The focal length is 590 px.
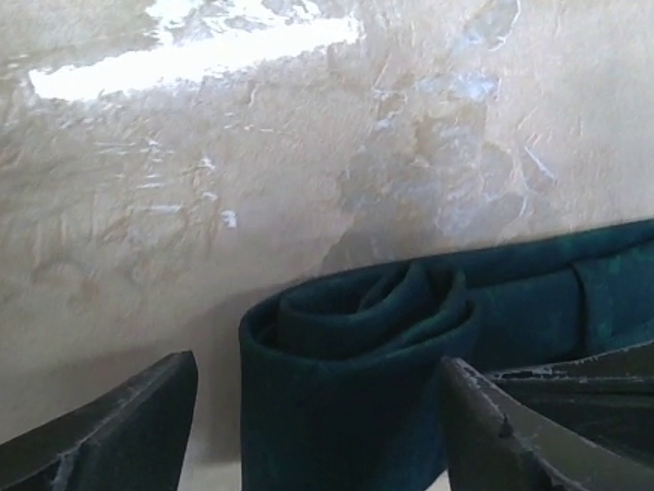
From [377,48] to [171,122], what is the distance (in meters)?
0.065

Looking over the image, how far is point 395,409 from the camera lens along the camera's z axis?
15.1 cm

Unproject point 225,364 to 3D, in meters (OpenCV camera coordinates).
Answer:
(-0.030, 0.035, 0.171)

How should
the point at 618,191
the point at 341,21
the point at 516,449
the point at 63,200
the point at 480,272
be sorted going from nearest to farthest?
the point at 516,449
the point at 63,200
the point at 341,21
the point at 480,272
the point at 618,191

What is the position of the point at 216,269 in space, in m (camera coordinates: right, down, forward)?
(-0.031, 0.007, 0.166)

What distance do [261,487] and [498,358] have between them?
0.097 meters

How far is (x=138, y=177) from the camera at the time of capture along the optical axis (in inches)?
6.04

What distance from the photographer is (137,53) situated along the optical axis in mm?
149

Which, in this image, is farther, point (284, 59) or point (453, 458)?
point (284, 59)

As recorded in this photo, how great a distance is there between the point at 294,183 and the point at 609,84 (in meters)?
0.132

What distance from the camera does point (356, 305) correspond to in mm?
178

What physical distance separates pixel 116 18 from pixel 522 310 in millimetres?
156

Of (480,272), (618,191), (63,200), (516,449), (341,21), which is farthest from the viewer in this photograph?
(618,191)

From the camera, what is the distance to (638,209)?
23.6cm

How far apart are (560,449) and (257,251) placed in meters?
0.106

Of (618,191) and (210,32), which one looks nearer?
(210,32)

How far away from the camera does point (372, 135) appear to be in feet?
0.591

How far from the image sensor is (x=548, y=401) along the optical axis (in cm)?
14.7

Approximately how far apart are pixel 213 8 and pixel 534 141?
0.118 meters

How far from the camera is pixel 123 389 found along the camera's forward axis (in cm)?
11.5

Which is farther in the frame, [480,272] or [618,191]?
[618,191]

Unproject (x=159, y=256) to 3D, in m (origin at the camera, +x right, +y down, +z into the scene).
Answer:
(-0.045, 0.003, 0.158)

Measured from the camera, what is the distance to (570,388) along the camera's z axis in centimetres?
14.6
